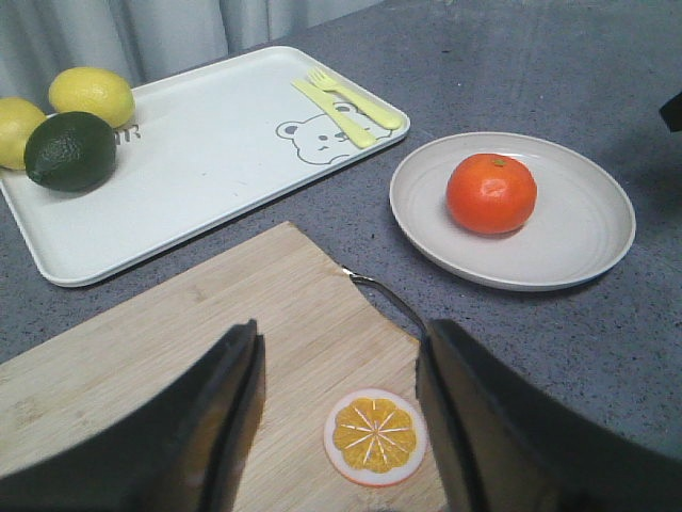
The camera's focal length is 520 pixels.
(1) From the camera, how far is the spot at <233, 477>?
[1] 0.096 m
[2] 0.057 m
[3] 0.034 m
[4] 0.020 m
Solution: 1
(2) Out of the spot at <661, 271> and the spot at <101, 368>, which one is the farther away?
[1] the spot at <661, 271>
[2] the spot at <101, 368>
Solution: 1
(3) Please report the distance between the lens and the spot at <17, 333>.
[1] 0.378 m
[2] 0.253 m
Solution: 1
(4) Report the depth difference of the spot at <425, 192> with respect to the spot at <123, 280>.
[1] 0.040 m
[2] 0.014 m
[3] 0.024 m
[4] 0.067 m
Solution: 4
(5) Let me know the depth of the spot at <496, 187>.
[1] 0.231 m
[2] 0.411 m
[3] 0.130 m
[4] 0.732 m
Solution: 2
